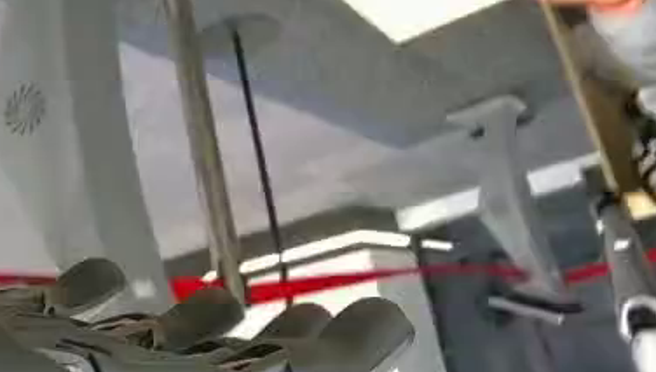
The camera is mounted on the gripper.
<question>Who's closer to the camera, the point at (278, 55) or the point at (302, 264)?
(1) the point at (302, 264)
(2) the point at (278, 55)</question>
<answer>2</answer>
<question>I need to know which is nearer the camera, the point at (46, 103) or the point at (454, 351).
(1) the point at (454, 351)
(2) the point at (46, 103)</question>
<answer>2</answer>
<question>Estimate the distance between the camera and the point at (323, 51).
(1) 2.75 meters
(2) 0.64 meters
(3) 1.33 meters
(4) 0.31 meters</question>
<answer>1</answer>
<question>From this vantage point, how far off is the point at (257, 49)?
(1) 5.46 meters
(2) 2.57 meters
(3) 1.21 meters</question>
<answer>2</answer>
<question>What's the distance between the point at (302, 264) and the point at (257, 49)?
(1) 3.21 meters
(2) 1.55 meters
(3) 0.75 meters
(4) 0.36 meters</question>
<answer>1</answer>
